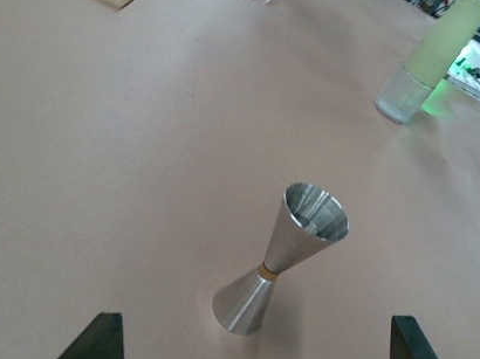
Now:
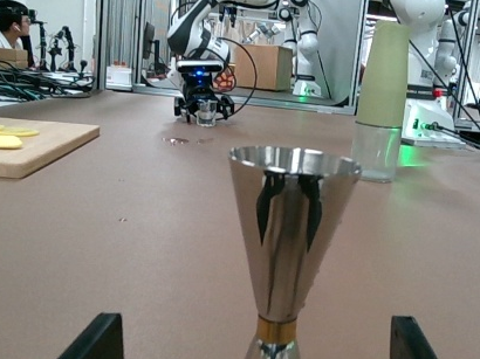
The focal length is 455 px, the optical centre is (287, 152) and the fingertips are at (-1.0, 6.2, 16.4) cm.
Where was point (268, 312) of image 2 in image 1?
[272, 263]
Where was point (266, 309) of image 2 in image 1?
[268, 256]
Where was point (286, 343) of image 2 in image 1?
[270, 281]
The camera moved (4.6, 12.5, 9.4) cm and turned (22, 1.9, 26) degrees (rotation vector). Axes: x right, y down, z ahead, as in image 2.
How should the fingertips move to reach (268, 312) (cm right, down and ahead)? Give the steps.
Match in image 1: (272, 263)
Lens distortion: small
Corrected for the turn = (272, 263) rotated by (-22, -1.9, -26) degrees = (357, 470)
Shift in y = 470 - 312 = 158 px
Pixels from centre = 470 - 152 = 318 px
Depth = (focal length · move down - pixels from centre · move ahead) / shift = (455 · 12.5 - 318 · 9.4) / 158 = (5687.5 - 2989.2) / 158 = 2698.3 / 158 = 17.1 cm
Right of the camera = (x - centre x) · depth / focal length = (268 - 287) · 17.1 / 455 = -0.7 cm
Down from the camera = (y - centre y) · depth / focal length = (312 - 152) · 17.1 / 455 = 6.0 cm
From the fingertips = (right, down, depth) - fingertips = (-0.7, 6.0, 17.1) - (-1.0, 6.2, 16.4) = (0.3, -0.2, 0.7) cm
Would closing now pinch that exact spot? maybe
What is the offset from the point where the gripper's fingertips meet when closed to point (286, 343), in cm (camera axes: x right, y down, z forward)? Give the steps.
Match in image 1: (270, 281)
Lens distortion: small
Corrected for the turn = (270, 281) rotated by (-22, -1.9, -26) degrees = (366, 495)
Shift in y = 495 - 343 = 152 px
Pixels from centre = 495 - 152 = 343 px
Depth = (focal length · move down - pixels from centre · move ahead) / shift = (455 · 12.5 - 343 · 9.4) / 152 = (5687.5 - 3224.2) / 152 = 2463.3 / 152 = 16.2 cm
Right of the camera = (x - centre x) · depth / focal length = (286 - 287) · 16.2 / 455 = 0.0 cm
Down from the camera = (y - centre y) · depth / focal length = (343 - 152) · 16.2 / 455 = 6.8 cm
From the fingertips = (right, down, depth) - fingertips = (0.0, 6.8, 16.2) - (-1.0, 6.2, 16.4) = (1.0, 0.6, -0.2) cm
Would closing now pinch that exact spot? yes
